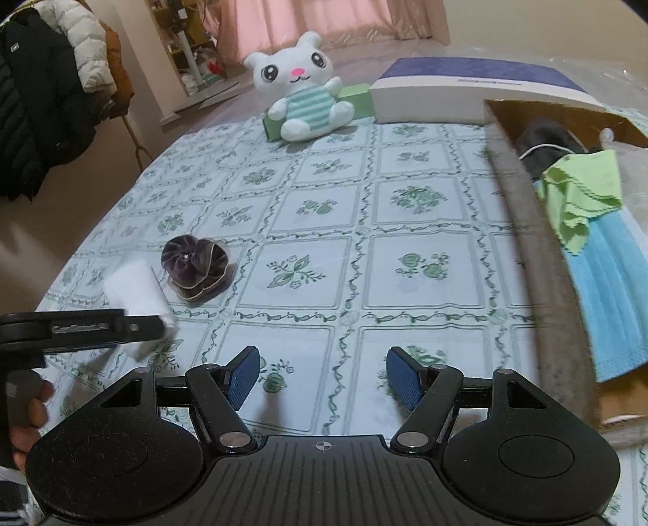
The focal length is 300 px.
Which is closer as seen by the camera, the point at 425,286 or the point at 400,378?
the point at 400,378

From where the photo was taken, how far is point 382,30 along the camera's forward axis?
53.34 inches

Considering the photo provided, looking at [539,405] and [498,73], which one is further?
[498,73]

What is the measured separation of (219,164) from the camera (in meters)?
0.443

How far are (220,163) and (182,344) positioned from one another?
33.3cm

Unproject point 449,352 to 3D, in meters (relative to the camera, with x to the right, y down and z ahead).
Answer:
(0.074, 0.043, 0.164)

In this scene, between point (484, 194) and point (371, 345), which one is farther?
point (484, 194)

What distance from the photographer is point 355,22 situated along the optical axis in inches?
53.18

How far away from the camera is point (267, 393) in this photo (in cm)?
17.6

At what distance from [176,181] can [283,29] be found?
5.741ft

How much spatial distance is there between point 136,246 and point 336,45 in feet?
6.005

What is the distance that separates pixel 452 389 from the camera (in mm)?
84

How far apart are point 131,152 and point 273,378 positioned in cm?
156.2

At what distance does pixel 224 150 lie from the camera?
0.488 meters

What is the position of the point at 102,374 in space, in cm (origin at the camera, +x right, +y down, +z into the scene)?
(-20.5, 8.8, 21.5)

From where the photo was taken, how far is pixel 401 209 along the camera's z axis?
0.260 m

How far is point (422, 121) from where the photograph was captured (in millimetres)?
378

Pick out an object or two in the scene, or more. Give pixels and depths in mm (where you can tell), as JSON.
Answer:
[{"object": "plush bunny", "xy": [304, 88], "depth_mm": 369}, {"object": "blue mask", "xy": [608, 283]}]
